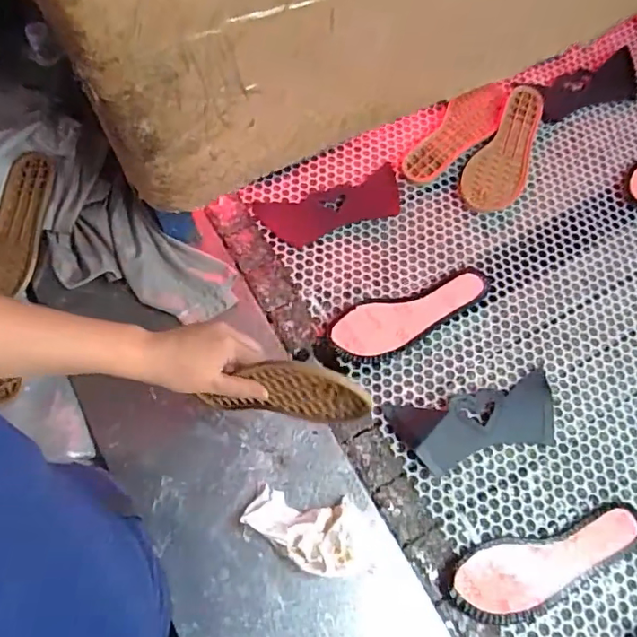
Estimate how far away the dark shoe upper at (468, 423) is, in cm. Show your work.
Edge pixels: (396, 436), (552, 397)
Actual span ~ 19.9 cm
Apparent span = sqrt((552 - 396)**2 + (436 - 397)**2) = 161 px
Focal length ~ 520 px
Distance = focal length * actual span / apparent span = 520 * 19.9 / 161 = 64.3 cm
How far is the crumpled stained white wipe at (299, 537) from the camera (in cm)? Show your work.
Edge pixels: (239, 521), (375, 542)
Actual span ~ 14.5 cm
Apparent span = sqrt((375 - 239)**2 + (542 - 521)**2) = 138 px
Distance = focal length * actual span / apparent span = 520 * 14.5 / 138 = 54.6 cm
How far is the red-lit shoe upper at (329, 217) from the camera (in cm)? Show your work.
Edge pixels: (263, 225), (398, 184)
Actual span ~ 20.2 cm
Apparent span = sqrt((398 - 263)**2 + (225 - 184)**2) = 141 px
Distance = focal length * actual span / apparent span = 520 * 20.2 / 141 = 74.5 cm
